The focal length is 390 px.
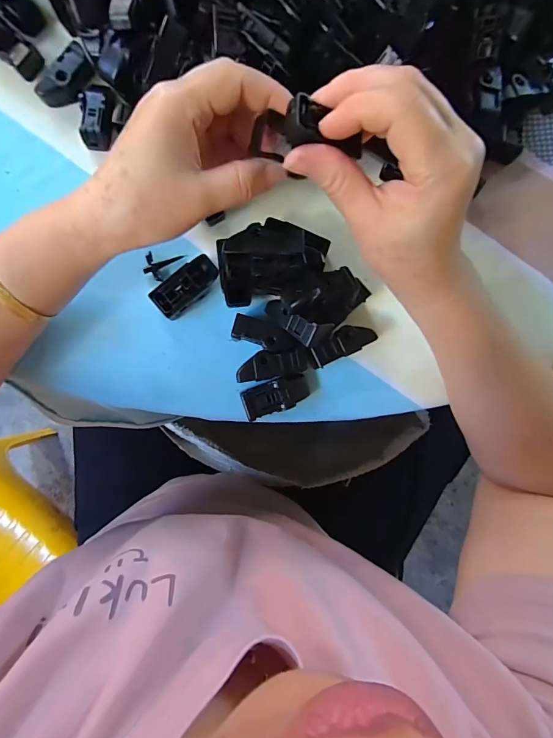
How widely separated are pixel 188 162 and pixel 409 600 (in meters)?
0.30

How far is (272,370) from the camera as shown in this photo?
0.27 m

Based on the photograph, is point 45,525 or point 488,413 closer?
point 488,413

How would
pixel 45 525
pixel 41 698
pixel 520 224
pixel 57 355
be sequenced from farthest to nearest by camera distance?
pixel 45 525
pixel 520 224
pixel 57 355
pixel 41 698

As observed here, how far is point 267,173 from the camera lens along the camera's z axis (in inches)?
8.20

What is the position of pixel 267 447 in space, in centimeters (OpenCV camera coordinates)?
(-1.4, 12.4, 61.3)

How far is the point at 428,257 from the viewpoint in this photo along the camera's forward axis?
0.20 m

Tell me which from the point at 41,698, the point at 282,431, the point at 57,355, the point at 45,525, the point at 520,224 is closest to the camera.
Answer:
the point at 41,698

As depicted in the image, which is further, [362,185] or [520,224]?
[520,224]

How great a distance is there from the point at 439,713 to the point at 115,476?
47.6cm

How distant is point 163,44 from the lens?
242 millimetres

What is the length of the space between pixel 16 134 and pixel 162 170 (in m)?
0.18

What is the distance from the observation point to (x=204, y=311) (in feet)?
0.93

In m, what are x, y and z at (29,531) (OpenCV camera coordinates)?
(-0.426, 0.280, 0.666)

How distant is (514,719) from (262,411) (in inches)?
7.82

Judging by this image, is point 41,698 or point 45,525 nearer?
point 41,698

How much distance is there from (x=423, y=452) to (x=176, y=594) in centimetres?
41.1

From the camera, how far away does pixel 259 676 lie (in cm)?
21.0

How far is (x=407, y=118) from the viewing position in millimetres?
160

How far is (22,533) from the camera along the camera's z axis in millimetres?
663

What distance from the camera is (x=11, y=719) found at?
149 millimetres

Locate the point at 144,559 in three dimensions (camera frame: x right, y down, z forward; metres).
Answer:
(-0.080, 0.116, 0.236)

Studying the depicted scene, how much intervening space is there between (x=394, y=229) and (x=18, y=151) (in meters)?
0.28
